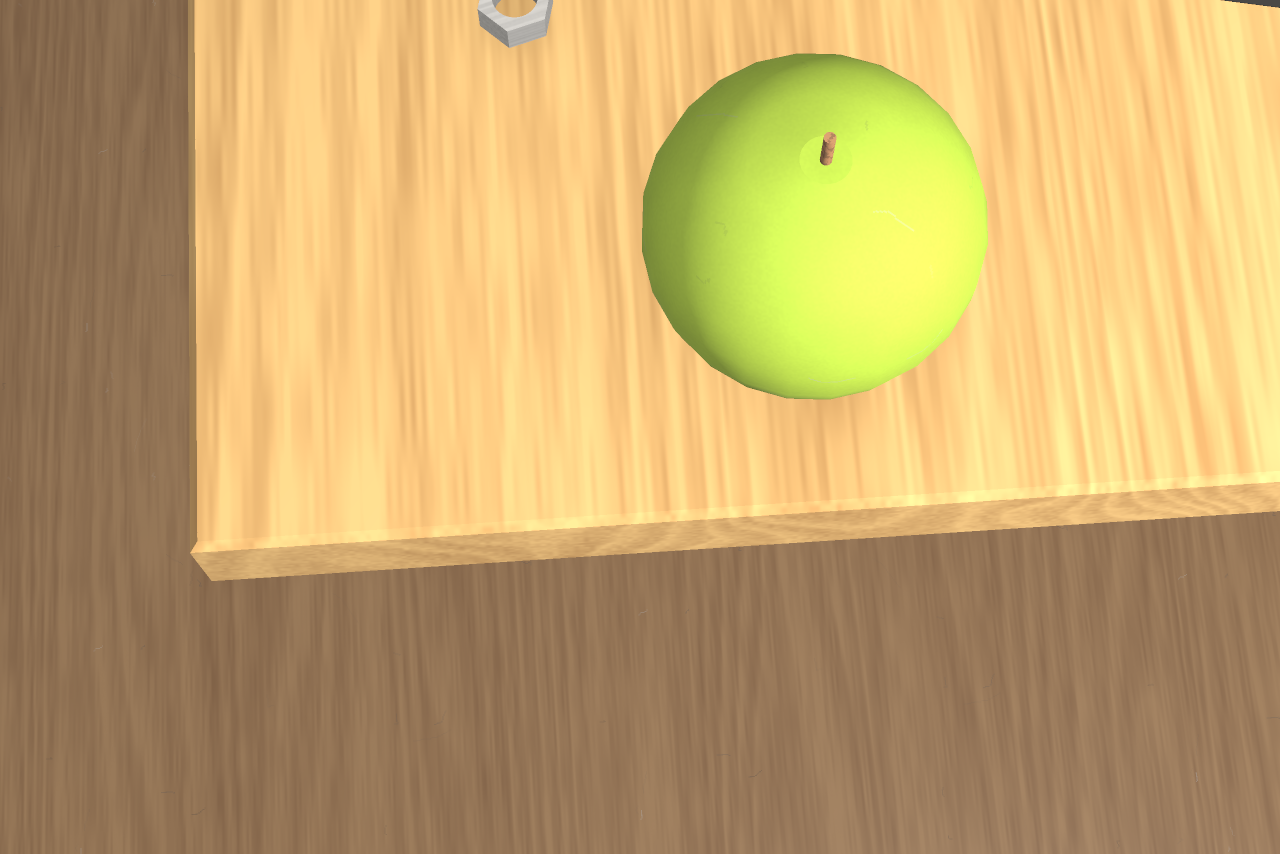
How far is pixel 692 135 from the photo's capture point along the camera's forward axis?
45.0 centimetres

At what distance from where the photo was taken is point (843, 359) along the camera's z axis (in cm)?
44.6

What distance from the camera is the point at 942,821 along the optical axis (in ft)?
4.092

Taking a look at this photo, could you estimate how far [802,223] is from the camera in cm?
43.4

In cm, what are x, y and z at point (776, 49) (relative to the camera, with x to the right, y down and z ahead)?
(3.2, -9.0, 52.0)

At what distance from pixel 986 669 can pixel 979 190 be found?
2.794 ft

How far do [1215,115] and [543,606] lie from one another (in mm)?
815

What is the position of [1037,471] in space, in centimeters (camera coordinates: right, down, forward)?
(8.8, 1.0, 48.7)

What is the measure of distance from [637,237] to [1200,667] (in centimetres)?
85.6

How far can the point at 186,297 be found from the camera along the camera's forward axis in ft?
4.418

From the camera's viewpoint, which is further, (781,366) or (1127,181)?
(1127,181)

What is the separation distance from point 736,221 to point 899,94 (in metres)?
0.044

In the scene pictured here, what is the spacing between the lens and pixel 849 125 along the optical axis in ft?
1.442

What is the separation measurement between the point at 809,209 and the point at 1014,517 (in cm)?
10.7

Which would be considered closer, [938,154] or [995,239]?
[938,154]

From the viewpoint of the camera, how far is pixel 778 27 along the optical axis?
521 millimetres

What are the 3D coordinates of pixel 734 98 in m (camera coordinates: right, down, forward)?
(0.019, -0.067, 0.449)

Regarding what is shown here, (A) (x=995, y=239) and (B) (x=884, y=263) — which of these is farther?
(A) (x=995, y=239)

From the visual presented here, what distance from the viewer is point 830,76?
1.469ft

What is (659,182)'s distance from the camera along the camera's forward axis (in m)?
0.455

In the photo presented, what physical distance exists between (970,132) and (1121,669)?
81.5cm
